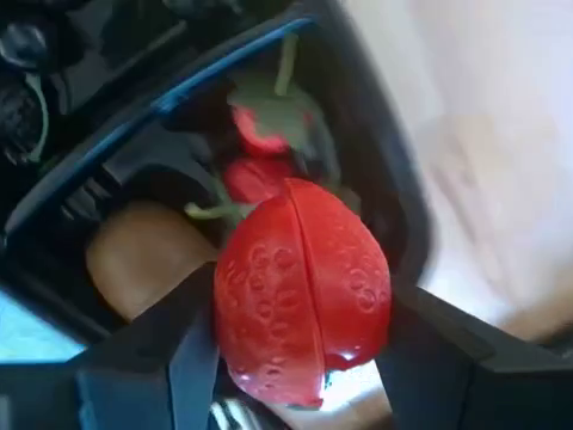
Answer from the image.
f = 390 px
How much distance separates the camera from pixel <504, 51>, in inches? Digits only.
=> 7.3
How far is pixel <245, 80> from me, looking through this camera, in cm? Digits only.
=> 14.7
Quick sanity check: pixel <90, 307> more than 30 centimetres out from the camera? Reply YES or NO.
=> NO.
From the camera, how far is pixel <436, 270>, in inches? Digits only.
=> 9.6
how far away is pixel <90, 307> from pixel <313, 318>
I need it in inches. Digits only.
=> 4.8
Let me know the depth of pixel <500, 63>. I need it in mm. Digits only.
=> 187
